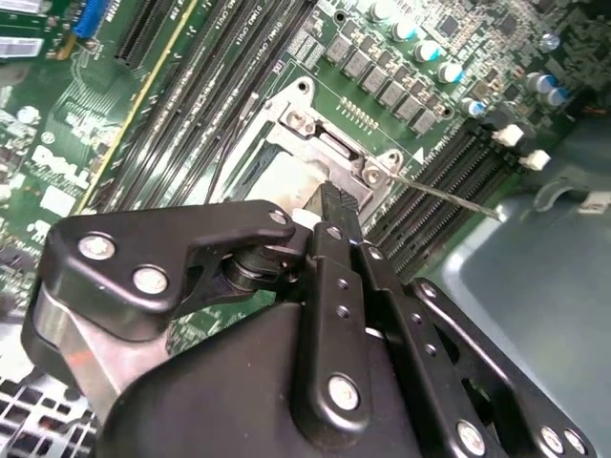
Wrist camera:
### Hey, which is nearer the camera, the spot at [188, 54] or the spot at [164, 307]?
spot at [164, 307]

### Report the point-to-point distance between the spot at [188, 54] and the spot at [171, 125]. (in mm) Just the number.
32

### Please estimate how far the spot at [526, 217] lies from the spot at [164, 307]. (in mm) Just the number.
184

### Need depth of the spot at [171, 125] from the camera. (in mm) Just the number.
171

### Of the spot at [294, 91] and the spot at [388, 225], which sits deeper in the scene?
spot at [388, 225]

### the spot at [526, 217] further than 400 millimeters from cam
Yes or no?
no

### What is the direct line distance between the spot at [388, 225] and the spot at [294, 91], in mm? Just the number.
83

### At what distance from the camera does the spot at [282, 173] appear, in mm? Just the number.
180

